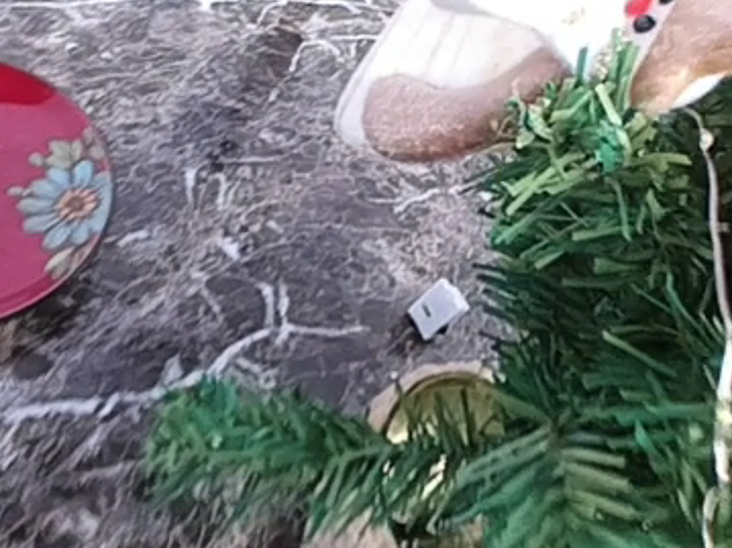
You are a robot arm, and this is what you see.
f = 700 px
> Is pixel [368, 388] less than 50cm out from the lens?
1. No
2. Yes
2.
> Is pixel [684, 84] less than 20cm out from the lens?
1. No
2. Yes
2.
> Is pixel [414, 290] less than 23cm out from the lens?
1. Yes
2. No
2.
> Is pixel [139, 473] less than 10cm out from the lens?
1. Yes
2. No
2.
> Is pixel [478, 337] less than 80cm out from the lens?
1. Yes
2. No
1.
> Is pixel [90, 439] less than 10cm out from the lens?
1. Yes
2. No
2.
